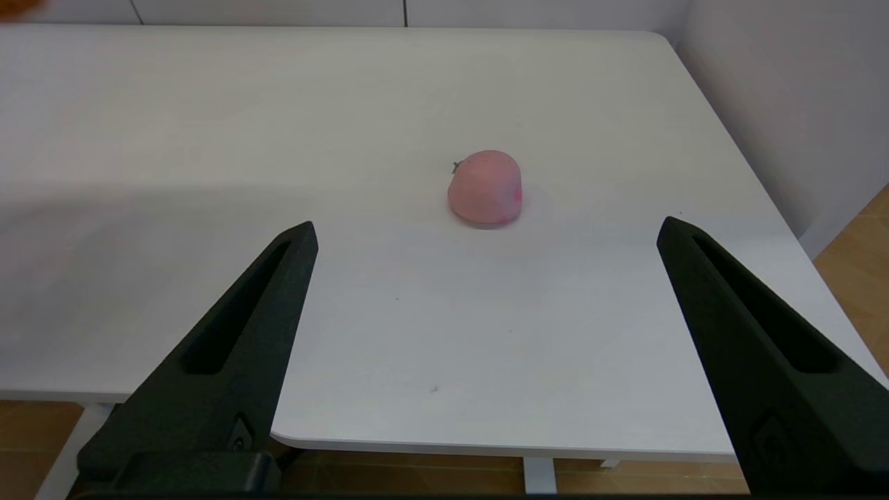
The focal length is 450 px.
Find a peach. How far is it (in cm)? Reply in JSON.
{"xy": [486, 188], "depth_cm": 34.3}
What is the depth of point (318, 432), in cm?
25.6
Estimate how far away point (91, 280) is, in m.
0.337
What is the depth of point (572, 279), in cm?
32.2
